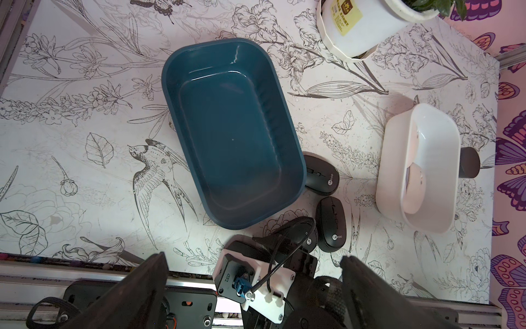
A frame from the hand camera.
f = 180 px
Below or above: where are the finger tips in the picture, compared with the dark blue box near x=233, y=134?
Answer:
below
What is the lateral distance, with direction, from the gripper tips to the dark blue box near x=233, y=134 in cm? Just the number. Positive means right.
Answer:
-3.7
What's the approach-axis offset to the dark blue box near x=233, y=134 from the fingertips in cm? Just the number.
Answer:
24.5
